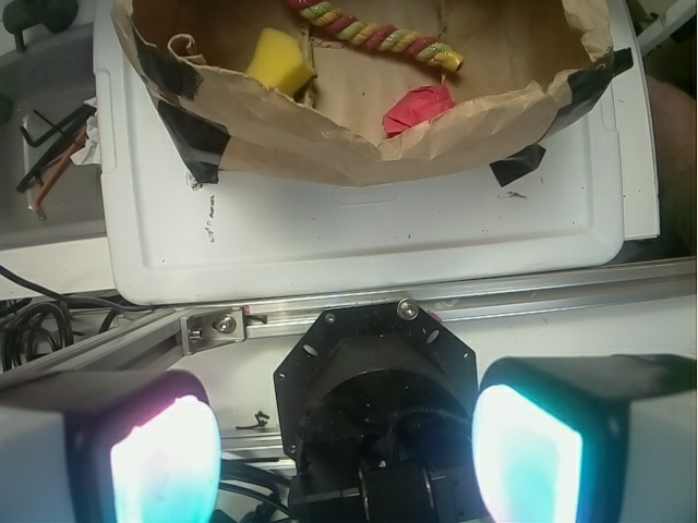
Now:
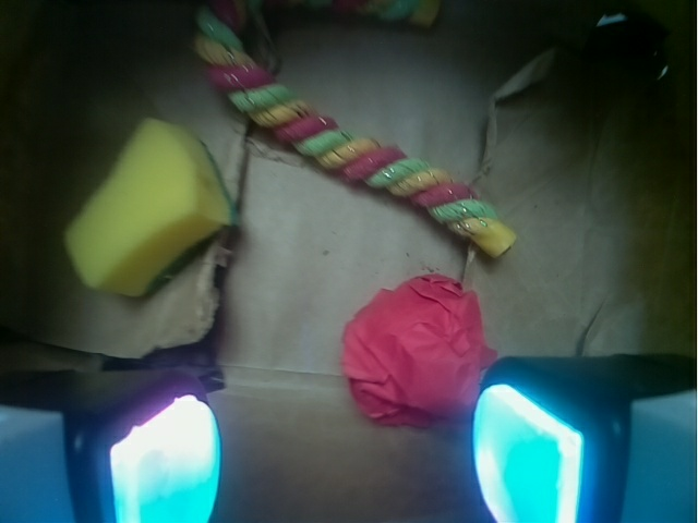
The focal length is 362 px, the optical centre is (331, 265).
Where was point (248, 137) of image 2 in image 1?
[310, 36]
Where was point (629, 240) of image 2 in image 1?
[533, 53]
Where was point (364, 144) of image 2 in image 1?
[375, 25]
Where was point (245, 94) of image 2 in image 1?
[309, 8]
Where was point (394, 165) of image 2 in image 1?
[392, 33]
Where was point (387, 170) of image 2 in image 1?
[389, 37]
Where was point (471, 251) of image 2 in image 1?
[443, 75]
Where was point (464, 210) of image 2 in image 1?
[434, 49]
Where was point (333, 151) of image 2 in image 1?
[358, 33]
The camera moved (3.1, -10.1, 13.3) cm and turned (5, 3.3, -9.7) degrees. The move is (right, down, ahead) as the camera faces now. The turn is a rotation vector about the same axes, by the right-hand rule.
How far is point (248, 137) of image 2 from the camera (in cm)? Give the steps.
Same point in image 1: (310, 36)
Lens distortion: too large to triangulate
Estimated depth ~ 15.5 cm
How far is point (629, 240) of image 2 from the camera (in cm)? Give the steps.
Same point in image 1: (533, 53)
Lens distortion: too large to triangulate
Estimated depth ~ 14.9 cm
